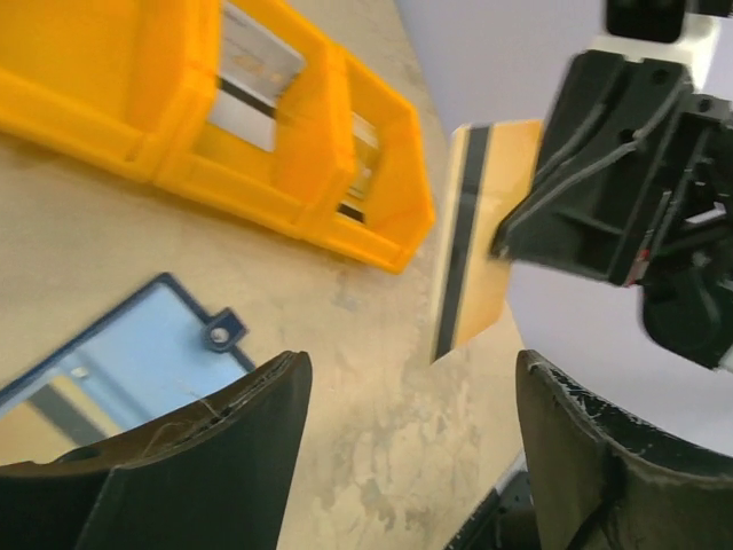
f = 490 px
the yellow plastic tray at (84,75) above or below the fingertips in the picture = above
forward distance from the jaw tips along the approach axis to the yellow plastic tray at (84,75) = 23 cm
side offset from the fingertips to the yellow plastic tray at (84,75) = 22 cm left
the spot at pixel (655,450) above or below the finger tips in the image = below
